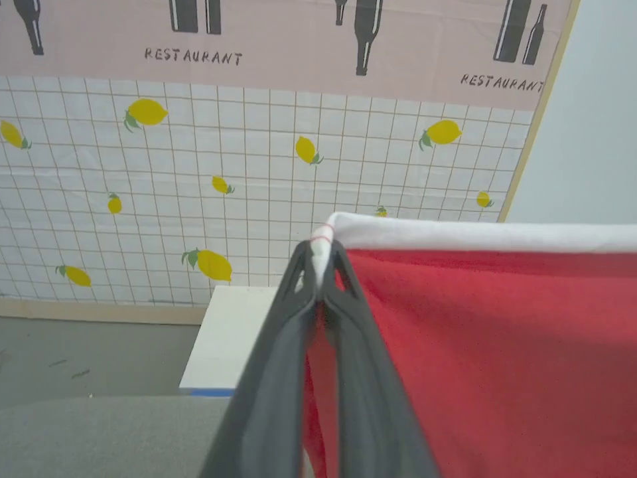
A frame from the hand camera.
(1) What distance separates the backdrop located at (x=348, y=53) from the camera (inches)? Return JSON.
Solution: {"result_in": 22.5}
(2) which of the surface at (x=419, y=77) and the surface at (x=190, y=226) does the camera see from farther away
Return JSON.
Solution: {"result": "surface at (x=190, y=226)"}
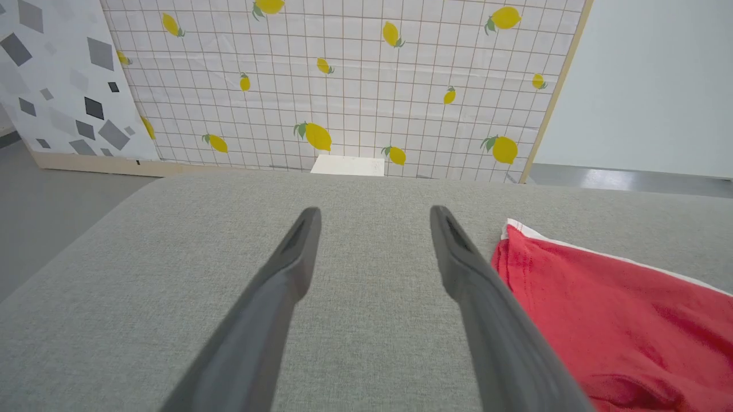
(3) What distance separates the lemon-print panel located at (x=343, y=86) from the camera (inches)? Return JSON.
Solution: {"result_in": 30.9}
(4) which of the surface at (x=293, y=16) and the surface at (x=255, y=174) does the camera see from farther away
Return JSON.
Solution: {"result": "surface at (x=293, y=16)"}
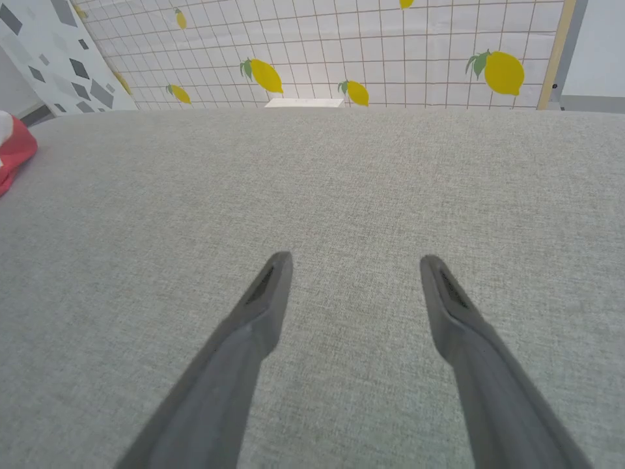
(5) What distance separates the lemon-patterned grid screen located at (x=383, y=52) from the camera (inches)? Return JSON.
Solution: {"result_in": 27.5}
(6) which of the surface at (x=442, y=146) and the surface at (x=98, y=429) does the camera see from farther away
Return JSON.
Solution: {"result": "surface at (x=442, y=146)"}
